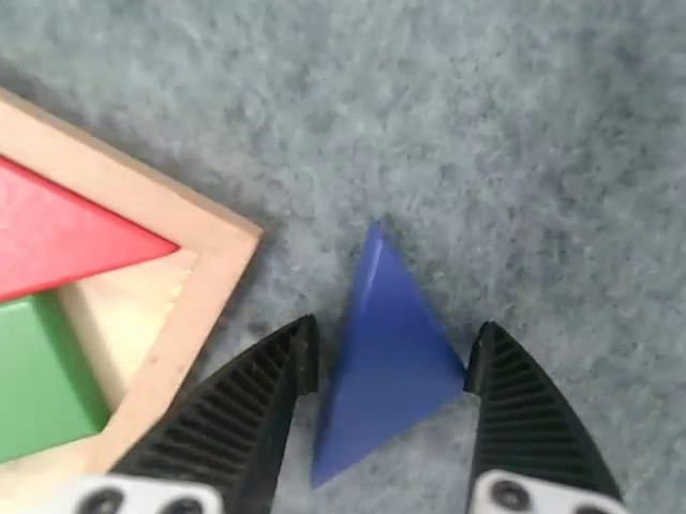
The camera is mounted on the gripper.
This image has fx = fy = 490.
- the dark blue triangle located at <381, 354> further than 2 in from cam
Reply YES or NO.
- YES
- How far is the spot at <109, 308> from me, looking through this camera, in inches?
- Close to 4.6 in.
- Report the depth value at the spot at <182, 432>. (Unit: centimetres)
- It's roughly 8.7 cm from the lens.
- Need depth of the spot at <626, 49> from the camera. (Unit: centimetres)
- That's 11.7 cm.
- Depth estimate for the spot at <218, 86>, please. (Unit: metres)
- I'd say 0.108 m.
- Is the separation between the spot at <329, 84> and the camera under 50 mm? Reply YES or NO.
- NO
